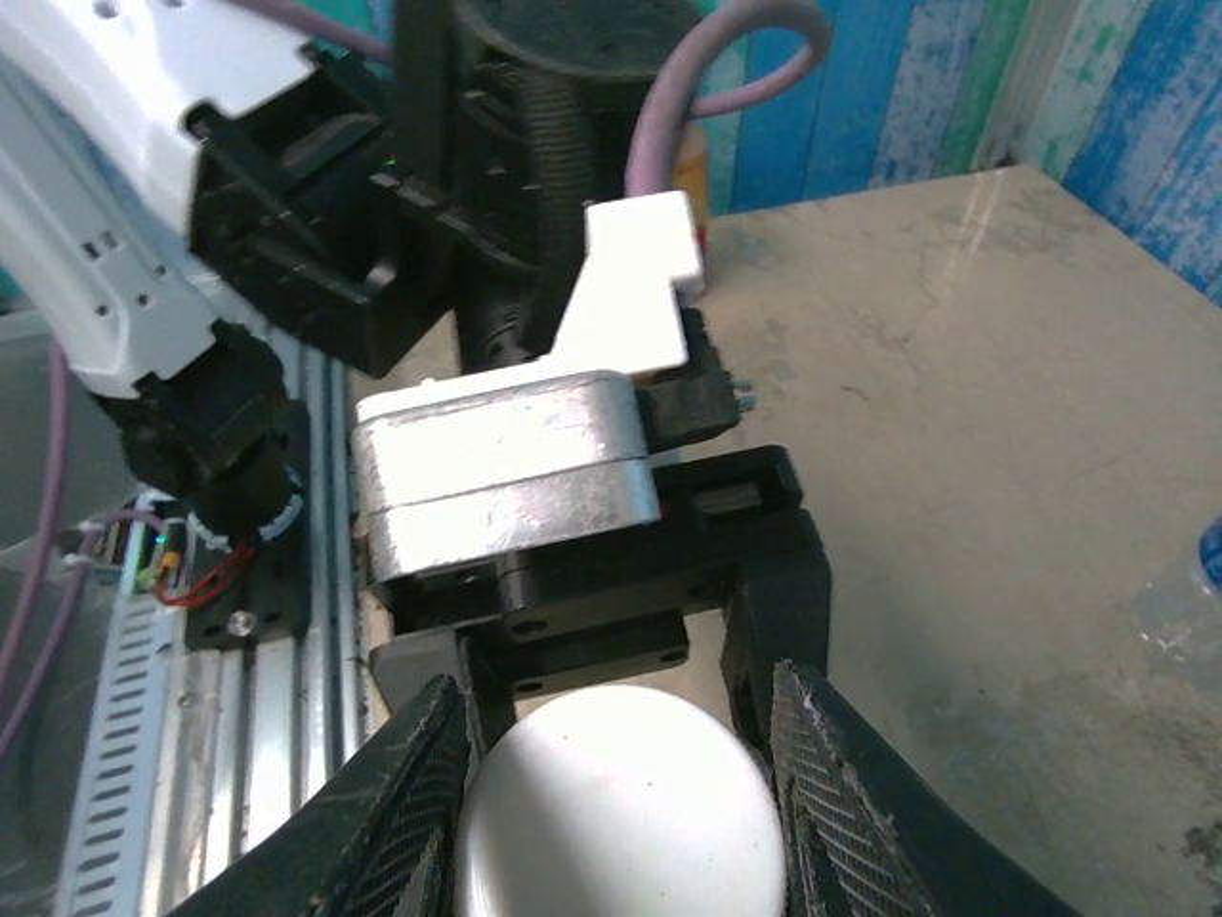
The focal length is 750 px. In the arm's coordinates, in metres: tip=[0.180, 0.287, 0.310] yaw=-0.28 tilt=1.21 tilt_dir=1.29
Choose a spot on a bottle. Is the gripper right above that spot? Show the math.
Bottle: pixel (1177, 610)
Going straight down, the gripper lands at: (622, 709)
Gap right in the picture ≈ 0.298 m
Gap up in the picture ≈ 0.165 m
Picture right, in the arm's axes = (cos(yaw), sin(yaw)) = (cos(-0.28), sin(-0.28)) = (0.961, -0.276)
Picture up, in the arm's axes = (-sin(yaw), cos(yaw)) = (0.276, 0.961)
Move = gap right × picture right + gap up × picture up = 0.298 × (0.961, -0.276) + 0.165 × (0.276, 0.961) = (0.332, 0.076) m
New position = tip + move = (0.180, 0.287) + (0.332, 0.076) = (0.512, 0.363) m
Distance to move = √(0.332² + 0.076²) = 0.341 m
Lined up (within 0.02 m)? 0.341 ≥ 0.02, so no
